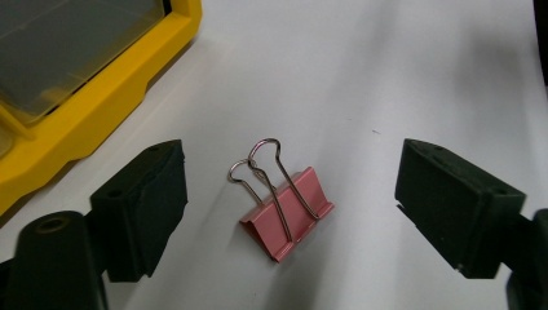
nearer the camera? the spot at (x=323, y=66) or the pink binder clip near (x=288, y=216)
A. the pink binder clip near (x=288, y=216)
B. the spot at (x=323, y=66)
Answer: A
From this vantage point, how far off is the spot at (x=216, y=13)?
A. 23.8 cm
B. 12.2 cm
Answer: A
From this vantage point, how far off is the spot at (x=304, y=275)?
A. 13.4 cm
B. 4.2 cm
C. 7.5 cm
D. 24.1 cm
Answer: A
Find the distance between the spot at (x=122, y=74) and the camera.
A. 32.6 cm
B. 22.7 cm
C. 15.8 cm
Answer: C
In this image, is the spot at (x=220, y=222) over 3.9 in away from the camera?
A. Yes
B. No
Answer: A
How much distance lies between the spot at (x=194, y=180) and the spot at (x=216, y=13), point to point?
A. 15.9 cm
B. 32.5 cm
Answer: A
